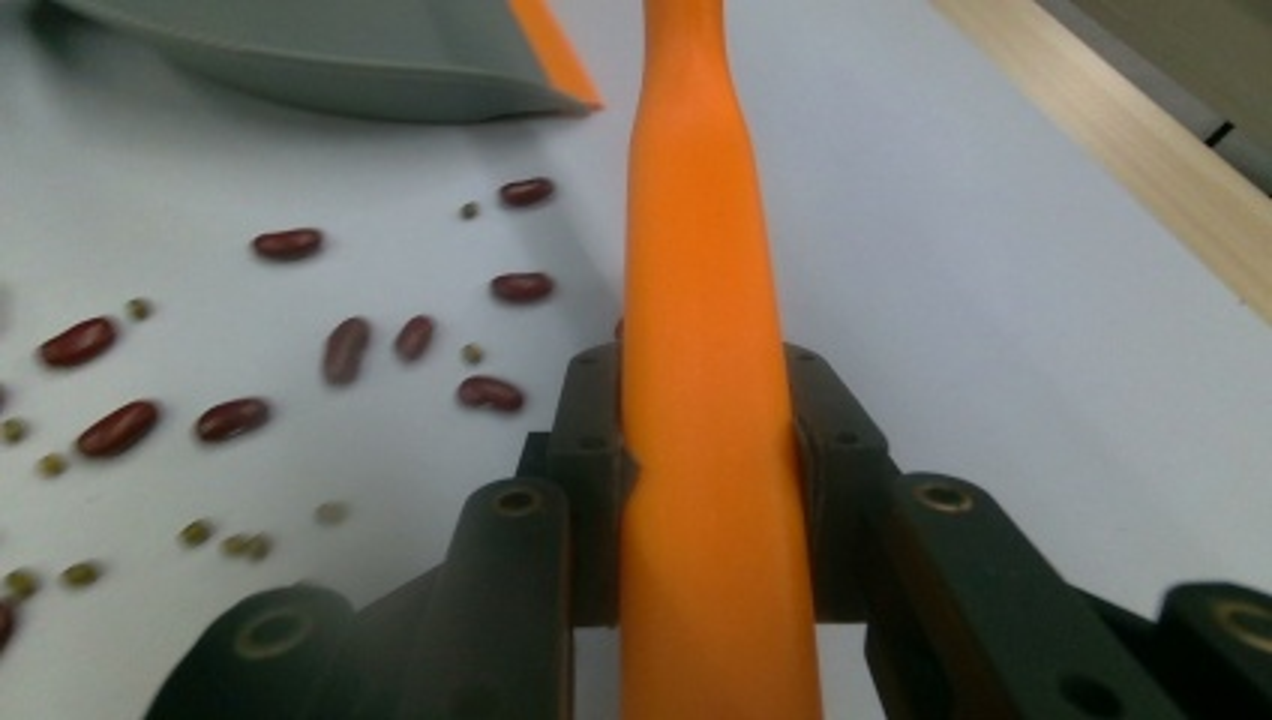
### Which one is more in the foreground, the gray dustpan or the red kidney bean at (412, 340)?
the red kidney bean

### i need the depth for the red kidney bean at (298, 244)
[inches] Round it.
Around 7 inches.

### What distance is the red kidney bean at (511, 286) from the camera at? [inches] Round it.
Approximately 7 inches.

